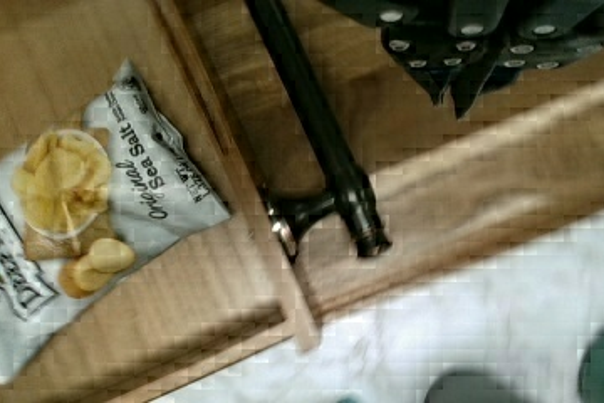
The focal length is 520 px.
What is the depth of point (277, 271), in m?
0.283
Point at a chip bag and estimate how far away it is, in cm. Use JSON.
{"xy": [101, 193], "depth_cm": 31.5}
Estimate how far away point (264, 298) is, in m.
0.365
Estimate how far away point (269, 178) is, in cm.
38.3
